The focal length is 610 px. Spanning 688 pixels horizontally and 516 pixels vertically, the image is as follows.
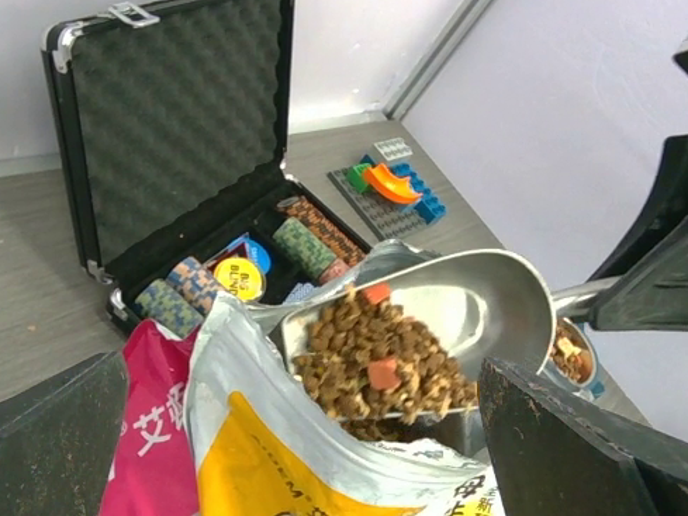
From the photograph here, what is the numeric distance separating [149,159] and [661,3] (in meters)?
0.67

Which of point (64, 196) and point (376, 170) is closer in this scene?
point (64, 196)

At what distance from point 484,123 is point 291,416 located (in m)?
0.83

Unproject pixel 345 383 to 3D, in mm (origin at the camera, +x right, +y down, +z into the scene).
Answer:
(0, 60, 289)

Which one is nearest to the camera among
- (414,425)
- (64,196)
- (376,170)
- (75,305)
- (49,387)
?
(49,387)

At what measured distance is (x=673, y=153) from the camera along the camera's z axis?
0.35 metres

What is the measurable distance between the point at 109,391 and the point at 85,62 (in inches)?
14.15

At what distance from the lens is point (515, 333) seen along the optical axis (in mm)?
324

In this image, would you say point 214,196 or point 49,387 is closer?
point 49,387

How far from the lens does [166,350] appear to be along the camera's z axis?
29.8cm

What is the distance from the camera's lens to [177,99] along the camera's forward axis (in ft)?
1.75

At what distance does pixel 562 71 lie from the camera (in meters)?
0.89

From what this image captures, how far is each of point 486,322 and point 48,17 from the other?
1.436 feet

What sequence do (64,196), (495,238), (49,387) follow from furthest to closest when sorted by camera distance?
1. (495,238)
2. (64,196)
3. (49,387)

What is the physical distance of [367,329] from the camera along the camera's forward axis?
0.30m

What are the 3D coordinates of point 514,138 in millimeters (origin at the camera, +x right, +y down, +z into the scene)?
(258, -181, 951)

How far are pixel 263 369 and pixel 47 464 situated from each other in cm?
13.1

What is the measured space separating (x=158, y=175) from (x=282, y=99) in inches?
7.92

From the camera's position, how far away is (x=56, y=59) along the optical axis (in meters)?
0.40

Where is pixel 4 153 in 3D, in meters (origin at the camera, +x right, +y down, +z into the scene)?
(-0.335, -0.103, 0.584)

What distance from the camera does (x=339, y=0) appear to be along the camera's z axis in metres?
0.74

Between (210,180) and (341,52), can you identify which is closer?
(210,180)

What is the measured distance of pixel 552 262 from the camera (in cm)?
95.5
